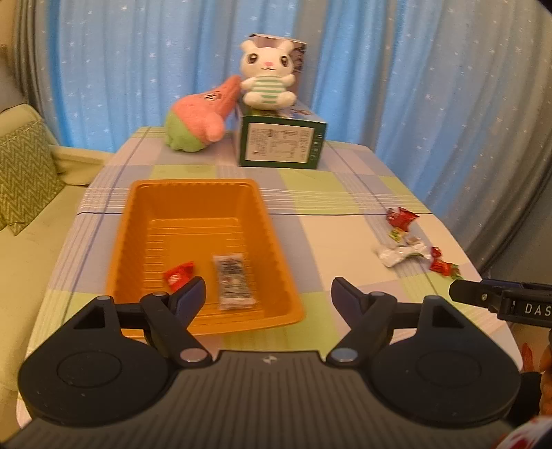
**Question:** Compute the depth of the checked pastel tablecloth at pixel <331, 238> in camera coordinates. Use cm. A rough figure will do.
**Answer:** Around 46 centimeters.

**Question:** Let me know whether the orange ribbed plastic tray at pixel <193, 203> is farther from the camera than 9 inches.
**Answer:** Yes.

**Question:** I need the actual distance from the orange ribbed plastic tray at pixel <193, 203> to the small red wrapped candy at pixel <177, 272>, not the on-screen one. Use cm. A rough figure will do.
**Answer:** Around 14 centimeters.

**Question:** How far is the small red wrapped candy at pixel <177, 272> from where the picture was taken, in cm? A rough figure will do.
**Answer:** Around 32 centimeters.

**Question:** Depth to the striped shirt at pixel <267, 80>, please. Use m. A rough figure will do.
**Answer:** Around 0.52 meters.

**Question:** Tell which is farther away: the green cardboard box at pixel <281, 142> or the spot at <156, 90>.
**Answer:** The spot at <156, 90>.

